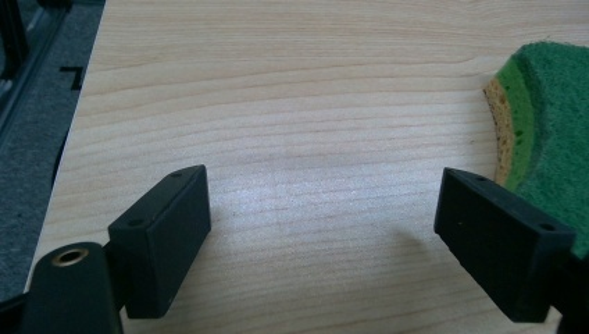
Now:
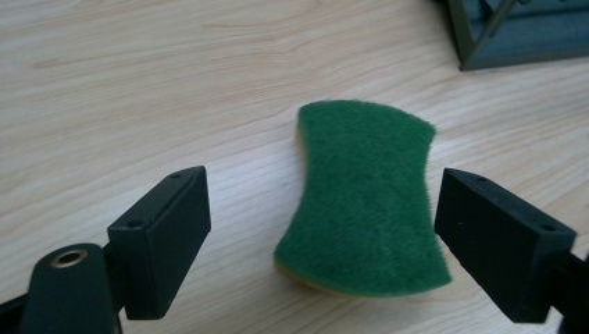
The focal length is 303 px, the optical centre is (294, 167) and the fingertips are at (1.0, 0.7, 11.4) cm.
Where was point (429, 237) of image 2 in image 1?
out of view
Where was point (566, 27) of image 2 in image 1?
out of view
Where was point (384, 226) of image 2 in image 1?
out of view
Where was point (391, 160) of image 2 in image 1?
out of view
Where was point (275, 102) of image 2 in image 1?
[455, 49]
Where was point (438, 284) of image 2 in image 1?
out of view
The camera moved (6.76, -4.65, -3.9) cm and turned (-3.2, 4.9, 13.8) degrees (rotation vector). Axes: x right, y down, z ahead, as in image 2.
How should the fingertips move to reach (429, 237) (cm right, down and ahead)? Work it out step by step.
Match in image 1: out of view, so can't triangulate
Estimated depth ≈ 13.7 cm
Right of the camera = (x - centre x) × depth / focal length = (429 - 294) × 13.7 / 303 = 6.1 cm
Down from the camera = (y - centre y) × depth / focal length = (237 - 167) × 13.7 / 303 = 3.2 cm
Offset = (right, down, depth) - fingertips = (6.1, 3.2, 13.7) - (1.0, 0.7, 11.4) = (5.1, 2.5, 2.3) cm
Is that point where the fingertips would close? no
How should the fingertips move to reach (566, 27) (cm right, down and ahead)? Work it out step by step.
Match in image 1: out of view, so can't triangulate
Estimated depth ≈ 22.6 cm
Right of the camera = (x - centre x) × depth / focal length = (566 - 294) × 22.6 / 303 = 20.3 cm
Down from the camera = (y - centre y) × depth / focal length = (27 - 167) × 22.6 / 303 = -10.4 cm
Offset = (right, down, depth) - fingertips = (20.3, -10.4, 22.6) - (1.0, 0.7, 11.4) = (19.3, -11.1, 11.2) cm
Is that point where the fingertips would close? no
